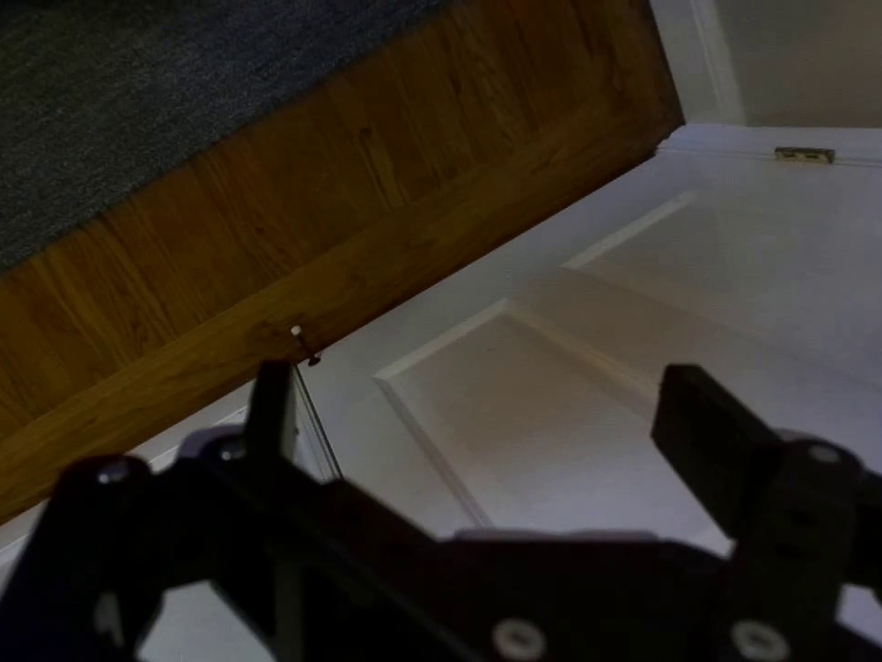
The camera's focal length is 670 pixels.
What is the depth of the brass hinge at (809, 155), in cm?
98.3
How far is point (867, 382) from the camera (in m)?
0.60
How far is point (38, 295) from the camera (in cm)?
114.5
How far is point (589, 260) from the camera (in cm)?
108.1
